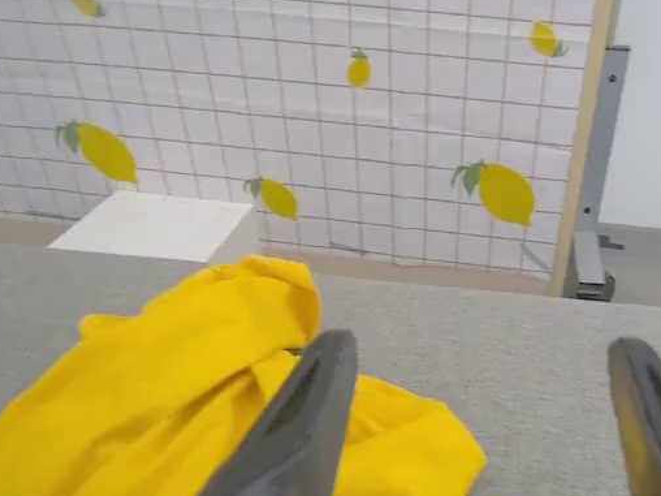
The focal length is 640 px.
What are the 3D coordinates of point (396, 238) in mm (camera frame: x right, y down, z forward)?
(98, -12, 943)

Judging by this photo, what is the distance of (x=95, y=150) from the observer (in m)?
1.014

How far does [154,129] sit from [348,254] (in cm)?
31.9

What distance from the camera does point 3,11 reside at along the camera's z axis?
3.068ft

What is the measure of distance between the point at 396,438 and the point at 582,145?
2.094 ft

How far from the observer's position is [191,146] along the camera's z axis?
3.162 ft

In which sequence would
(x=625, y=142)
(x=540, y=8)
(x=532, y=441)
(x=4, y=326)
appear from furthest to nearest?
(x=625, y=142), (x=540, y=8), (x=4, y=326), (x=532, y=441)

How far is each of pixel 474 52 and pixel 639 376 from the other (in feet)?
2.427

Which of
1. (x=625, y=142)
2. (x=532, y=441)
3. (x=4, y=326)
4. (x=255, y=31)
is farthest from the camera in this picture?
(x=625, y=142)

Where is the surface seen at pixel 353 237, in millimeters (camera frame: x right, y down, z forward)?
(36, -14, 966)

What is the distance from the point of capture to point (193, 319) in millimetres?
314

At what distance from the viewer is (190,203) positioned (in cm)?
99.7

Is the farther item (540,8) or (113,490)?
(540,8)

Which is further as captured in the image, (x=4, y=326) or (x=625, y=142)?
(x=625, y=142)

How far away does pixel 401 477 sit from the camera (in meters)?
0.246

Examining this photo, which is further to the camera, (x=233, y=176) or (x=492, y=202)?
(x=233, y=176)

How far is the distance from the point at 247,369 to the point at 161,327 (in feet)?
0.139

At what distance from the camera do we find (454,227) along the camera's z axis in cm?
90.5

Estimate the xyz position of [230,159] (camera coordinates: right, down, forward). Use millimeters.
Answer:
(-135, -122, 956)

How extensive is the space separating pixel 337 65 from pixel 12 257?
47.9 centimetres

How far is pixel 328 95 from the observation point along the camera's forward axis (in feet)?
2.822

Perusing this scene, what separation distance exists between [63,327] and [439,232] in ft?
1.988

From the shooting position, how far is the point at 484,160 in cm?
83.8
